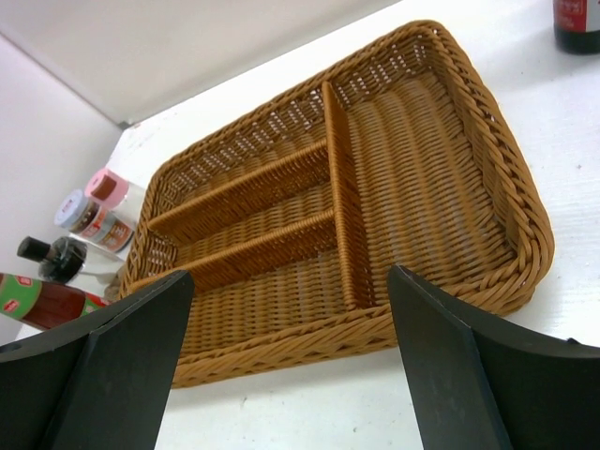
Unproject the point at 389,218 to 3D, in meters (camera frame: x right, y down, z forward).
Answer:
(0.077, -0.008, 0.323)

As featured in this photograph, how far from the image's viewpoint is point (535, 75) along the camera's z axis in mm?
326

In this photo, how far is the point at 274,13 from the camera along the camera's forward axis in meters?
0.58

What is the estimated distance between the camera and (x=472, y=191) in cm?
29.3

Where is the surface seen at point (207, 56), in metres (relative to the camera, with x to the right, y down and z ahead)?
(-0.174, -0.317, 0.677)

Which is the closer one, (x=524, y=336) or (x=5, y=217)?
(x=524, y=336)

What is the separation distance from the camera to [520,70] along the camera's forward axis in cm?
33.7

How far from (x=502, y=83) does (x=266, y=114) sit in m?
0.24

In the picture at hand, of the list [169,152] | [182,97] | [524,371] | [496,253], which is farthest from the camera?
[182,97]

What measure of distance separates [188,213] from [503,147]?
1.061 ft

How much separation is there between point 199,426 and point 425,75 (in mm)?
410

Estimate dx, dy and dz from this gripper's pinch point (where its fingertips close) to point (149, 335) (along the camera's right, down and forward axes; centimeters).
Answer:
(-3.9, 1.2, -4.2)

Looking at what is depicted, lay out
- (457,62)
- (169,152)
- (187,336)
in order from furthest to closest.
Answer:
(169,152), (187,336), (457,62)

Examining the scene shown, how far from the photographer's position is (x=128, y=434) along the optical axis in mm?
94

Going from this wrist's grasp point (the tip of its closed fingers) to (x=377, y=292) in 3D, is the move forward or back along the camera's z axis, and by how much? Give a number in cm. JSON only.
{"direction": "forward", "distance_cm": 14.4}

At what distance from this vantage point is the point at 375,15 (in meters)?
0.51

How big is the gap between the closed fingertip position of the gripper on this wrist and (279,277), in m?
0.21

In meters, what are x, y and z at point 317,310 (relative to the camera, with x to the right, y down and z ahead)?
(0.014, 0.071, 0.320)

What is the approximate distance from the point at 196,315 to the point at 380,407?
219 mm

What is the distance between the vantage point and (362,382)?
27.8cm

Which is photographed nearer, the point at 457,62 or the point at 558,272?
the point at 558,272

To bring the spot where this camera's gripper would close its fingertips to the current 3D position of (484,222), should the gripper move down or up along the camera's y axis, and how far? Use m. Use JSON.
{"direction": "up", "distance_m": 0.024}

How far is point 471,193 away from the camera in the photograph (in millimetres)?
294

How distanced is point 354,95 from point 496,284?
27.7 centimetres

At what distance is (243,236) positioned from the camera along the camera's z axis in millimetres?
421

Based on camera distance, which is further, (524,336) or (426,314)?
(426,314)

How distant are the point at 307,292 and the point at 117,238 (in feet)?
1.21
